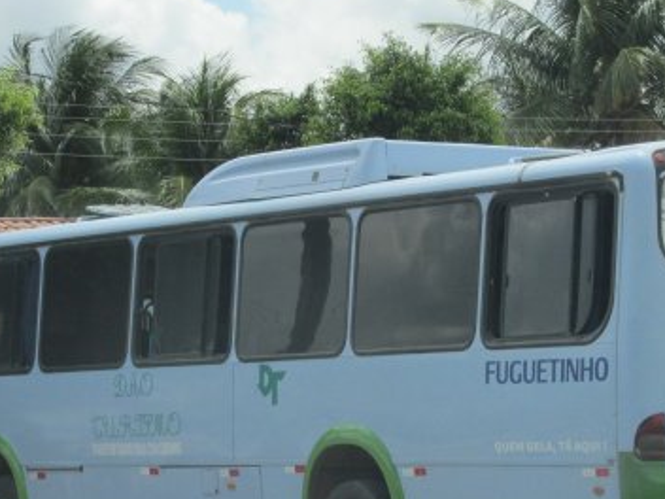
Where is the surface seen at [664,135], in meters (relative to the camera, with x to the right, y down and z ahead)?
(6.39, -2.21, 42.18)

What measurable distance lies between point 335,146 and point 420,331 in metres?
1.99

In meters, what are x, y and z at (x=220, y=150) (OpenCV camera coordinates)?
(-2.42, -2.14, 47.53)

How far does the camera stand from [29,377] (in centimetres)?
1891

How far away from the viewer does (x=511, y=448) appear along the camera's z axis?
45.8ft

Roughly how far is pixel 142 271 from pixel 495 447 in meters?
4.62

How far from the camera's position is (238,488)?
16.5 metres

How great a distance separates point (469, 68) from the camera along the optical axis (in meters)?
32.3

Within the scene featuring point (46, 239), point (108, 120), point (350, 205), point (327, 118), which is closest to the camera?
point (350, 205)

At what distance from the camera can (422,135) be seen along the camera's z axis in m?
31.1

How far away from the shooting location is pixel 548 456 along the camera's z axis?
537 inches

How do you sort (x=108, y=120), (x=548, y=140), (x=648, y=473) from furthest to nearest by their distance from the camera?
(x=108, y=120) → (x=548, y=140) → (x=648, y=473)

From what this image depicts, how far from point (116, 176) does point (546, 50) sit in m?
11.1

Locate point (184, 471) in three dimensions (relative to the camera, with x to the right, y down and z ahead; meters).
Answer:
(-1.15, 1.73, 17.07)

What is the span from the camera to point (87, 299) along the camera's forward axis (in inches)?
722

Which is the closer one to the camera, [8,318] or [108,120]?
[8,318]

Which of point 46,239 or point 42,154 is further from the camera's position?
point 42,154

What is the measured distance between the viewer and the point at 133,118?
50277mm

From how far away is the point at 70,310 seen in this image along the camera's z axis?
18.6 m

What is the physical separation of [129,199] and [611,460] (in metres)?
34.6

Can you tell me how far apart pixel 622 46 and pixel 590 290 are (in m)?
30.4

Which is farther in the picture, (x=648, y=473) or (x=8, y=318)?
(x=8, y=318)

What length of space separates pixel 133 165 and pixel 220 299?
31.5 metres
